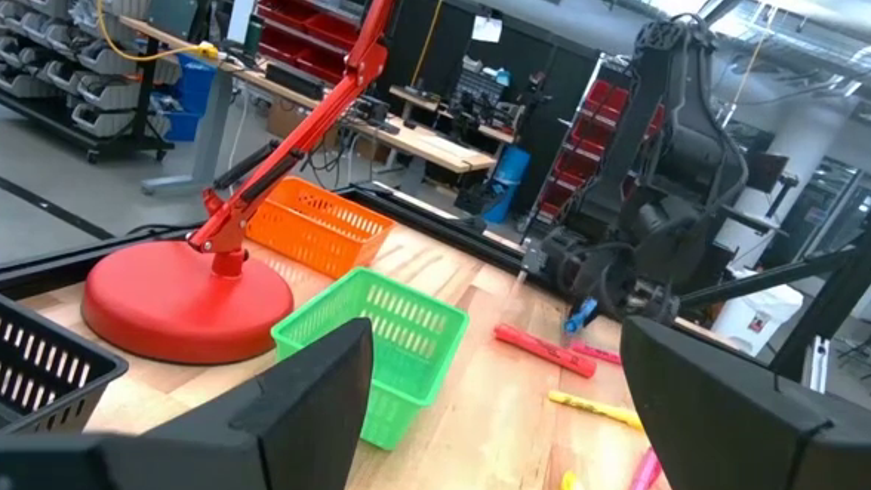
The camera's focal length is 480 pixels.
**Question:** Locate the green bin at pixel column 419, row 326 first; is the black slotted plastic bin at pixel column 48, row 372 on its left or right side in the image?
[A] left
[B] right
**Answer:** A

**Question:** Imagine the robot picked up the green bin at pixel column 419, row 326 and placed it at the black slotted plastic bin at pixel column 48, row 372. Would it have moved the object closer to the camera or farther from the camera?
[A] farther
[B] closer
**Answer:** B

